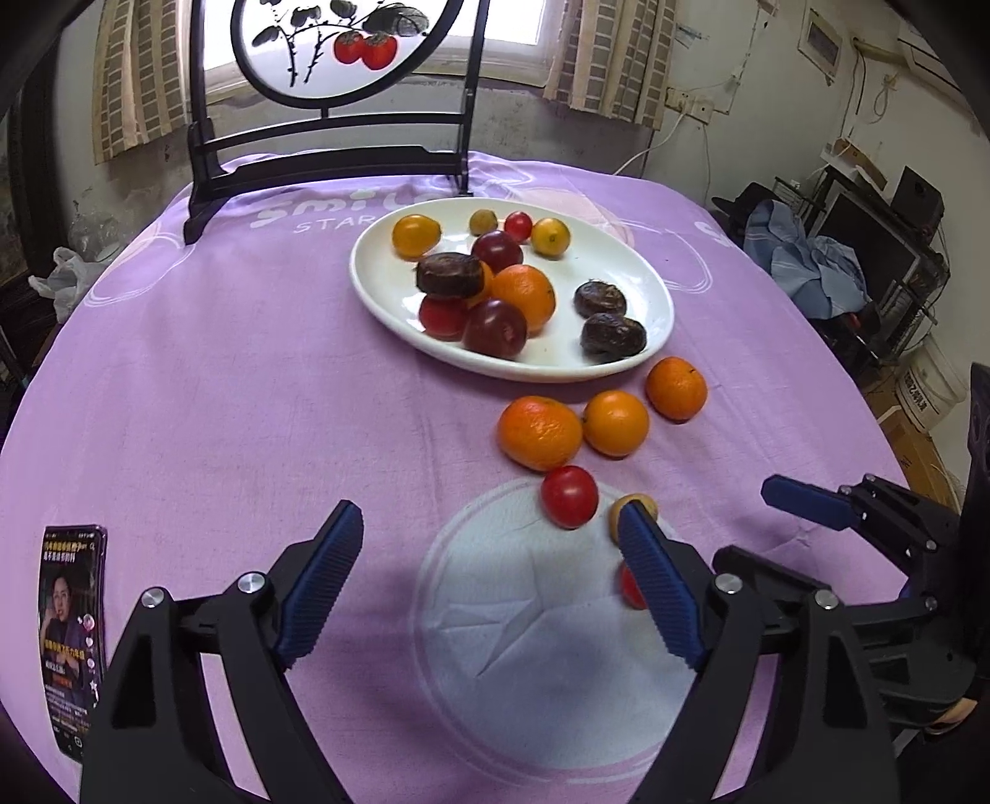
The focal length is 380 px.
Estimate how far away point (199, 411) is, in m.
0.189
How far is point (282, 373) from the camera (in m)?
0.218
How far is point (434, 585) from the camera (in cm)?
15.9
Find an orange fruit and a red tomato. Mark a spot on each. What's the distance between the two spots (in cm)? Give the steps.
Orange fruit: pixel (538, 431), depth ≈ 18.0 cm
Red tomato: pixel (568, 492), depth ≈ 17.4 cm
Difference in the image plane ≈ 3.2 cm
Depth difference = 18.0 - 17.4 = 0.6 cm
Total distance = sqrt(difference in the image plane^2 + depth difference^2) = sqrt(3.2^2 + 0.6^2) = 3.3 cm
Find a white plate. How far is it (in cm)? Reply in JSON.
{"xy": [383, 277], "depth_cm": 27.3}
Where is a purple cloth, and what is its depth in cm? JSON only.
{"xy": [221, 392], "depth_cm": 20.1}
